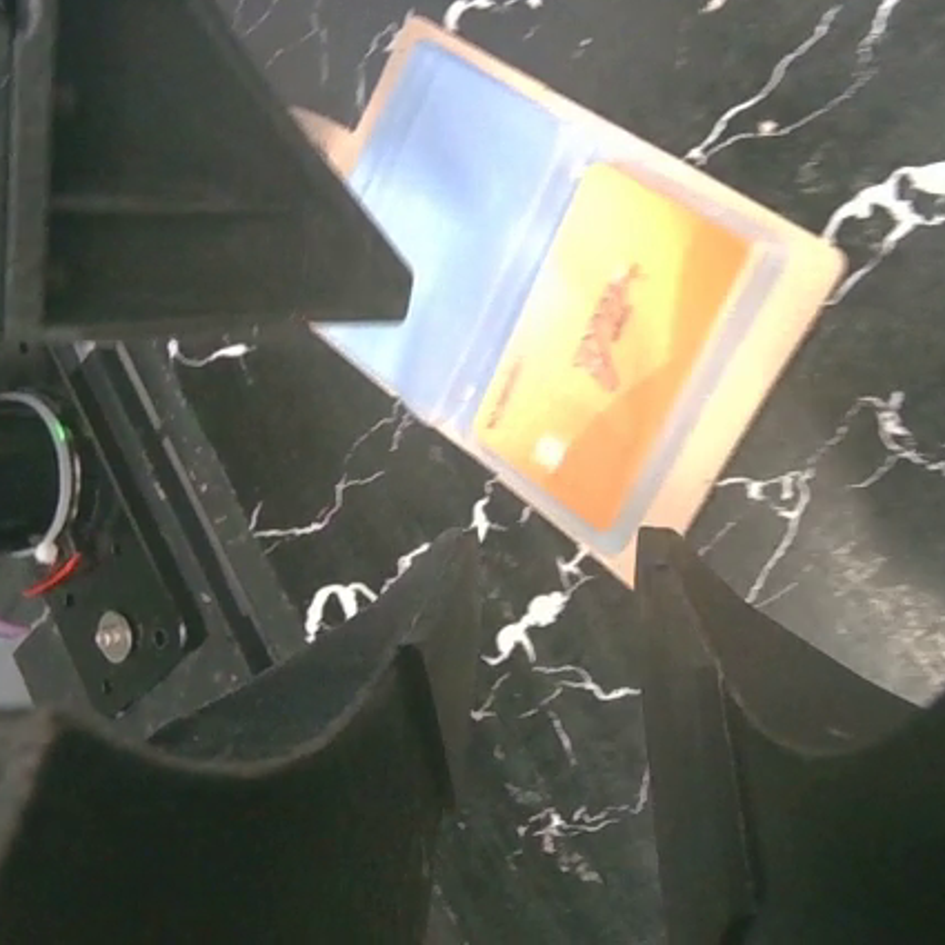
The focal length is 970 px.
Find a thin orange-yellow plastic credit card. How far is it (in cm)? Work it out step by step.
Position in the image: (634, 287)
Edges: (531, 482), (676, 201)
Size in pixels = sqrt((676 - 531)^2 + (482 - 201)^2) = 316 px
Actual size: about 8.6 cm
Depth = focal length * actual size / size in pixels = 970 * 8.6 / 316 = 26.4 cm
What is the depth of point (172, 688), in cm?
36.9
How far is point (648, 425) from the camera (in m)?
0.252
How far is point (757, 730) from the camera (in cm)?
7.1
